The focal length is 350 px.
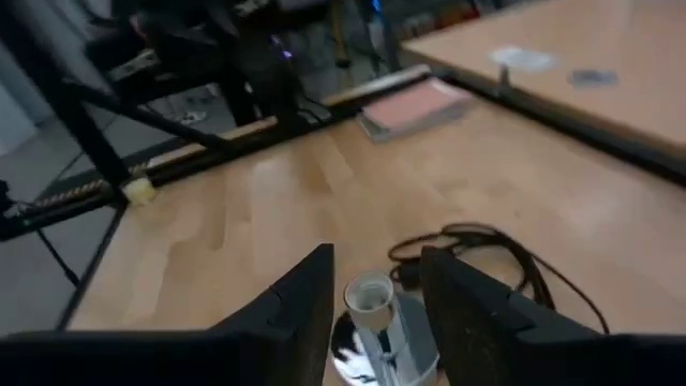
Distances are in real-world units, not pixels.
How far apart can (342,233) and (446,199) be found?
0.143 metres

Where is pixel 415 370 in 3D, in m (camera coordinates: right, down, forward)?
(0.060, 0.148, 0.291)

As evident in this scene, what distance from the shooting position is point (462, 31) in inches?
41.87

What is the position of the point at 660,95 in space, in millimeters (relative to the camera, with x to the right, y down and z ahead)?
(477, -148, 519)

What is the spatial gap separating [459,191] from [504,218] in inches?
2.94

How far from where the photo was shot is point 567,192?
411 mm

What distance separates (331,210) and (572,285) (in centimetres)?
29.6

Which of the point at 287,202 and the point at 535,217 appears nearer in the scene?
the point at 535,217

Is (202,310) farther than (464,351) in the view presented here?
Yes

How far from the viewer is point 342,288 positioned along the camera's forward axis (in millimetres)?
380

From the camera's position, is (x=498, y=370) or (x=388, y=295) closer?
(x=498, y=370)

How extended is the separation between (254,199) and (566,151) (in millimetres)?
467

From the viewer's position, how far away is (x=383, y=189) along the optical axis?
20.05 inches

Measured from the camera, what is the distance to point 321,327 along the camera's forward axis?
7.9 cm

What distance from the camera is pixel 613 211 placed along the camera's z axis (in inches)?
14.61

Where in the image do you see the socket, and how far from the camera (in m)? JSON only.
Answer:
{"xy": [369, 306], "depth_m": 0.264}

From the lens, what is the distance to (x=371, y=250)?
41.5 cm

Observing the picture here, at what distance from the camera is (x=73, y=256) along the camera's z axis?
1.895 ft
